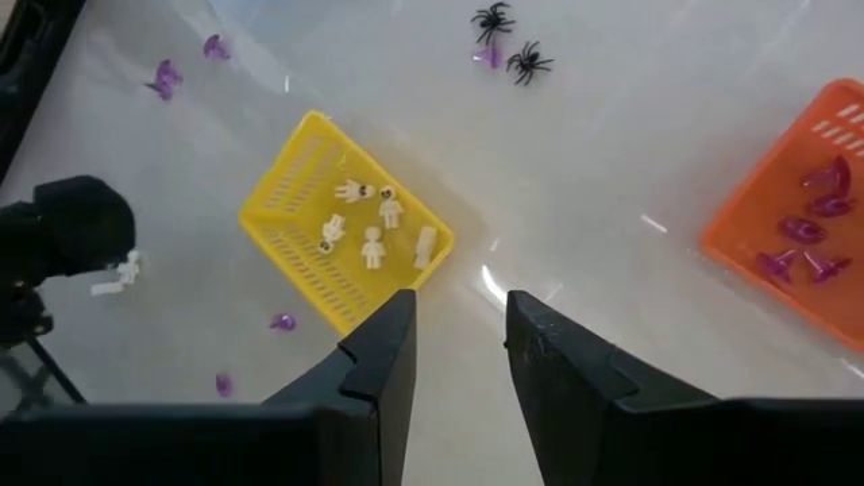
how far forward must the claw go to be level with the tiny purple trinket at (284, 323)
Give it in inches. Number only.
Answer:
10.2
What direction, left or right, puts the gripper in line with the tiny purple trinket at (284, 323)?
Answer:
left
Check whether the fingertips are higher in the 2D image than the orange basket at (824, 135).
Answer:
Nope
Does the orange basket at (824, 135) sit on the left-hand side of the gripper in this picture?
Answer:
Nope
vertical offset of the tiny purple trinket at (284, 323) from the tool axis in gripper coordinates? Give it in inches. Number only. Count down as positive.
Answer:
6.3
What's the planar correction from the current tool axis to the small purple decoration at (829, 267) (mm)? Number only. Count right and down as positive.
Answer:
[241, 57]
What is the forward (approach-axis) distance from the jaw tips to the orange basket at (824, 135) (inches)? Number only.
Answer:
7.0
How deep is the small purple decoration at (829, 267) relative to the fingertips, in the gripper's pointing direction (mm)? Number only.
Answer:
154
